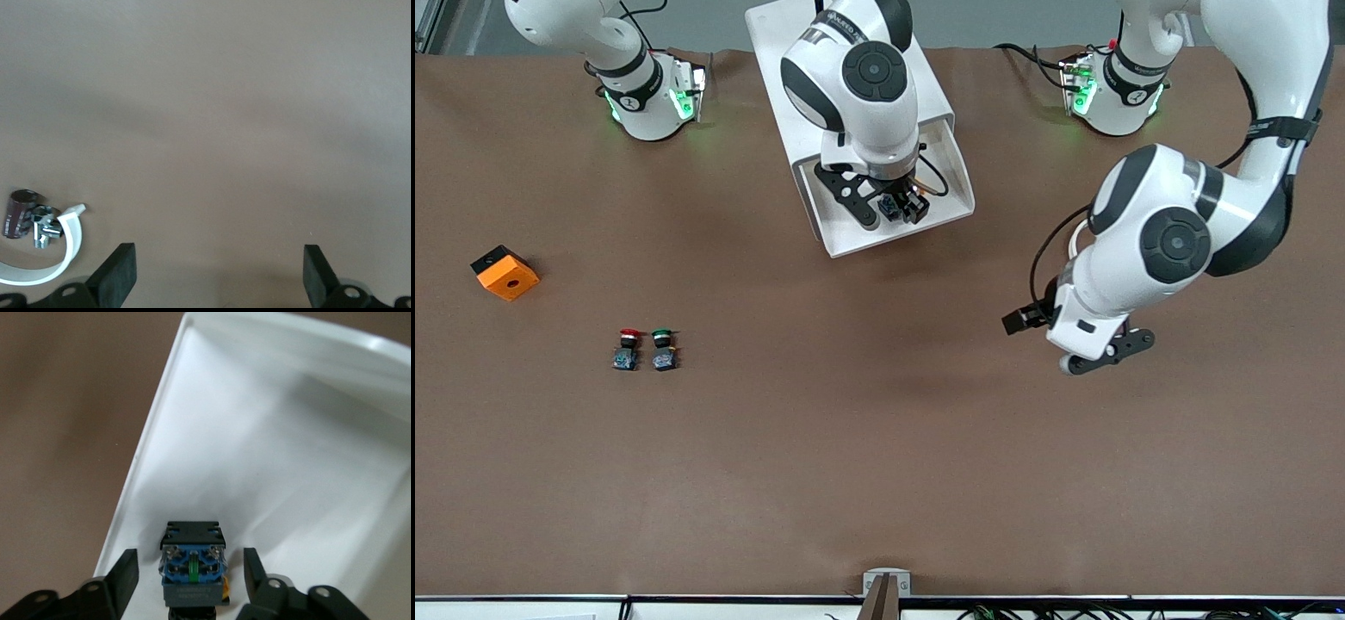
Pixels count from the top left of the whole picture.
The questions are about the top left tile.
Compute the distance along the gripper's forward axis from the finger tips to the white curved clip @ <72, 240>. Approximately 0.209 m
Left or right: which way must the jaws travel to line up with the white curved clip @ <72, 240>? Left
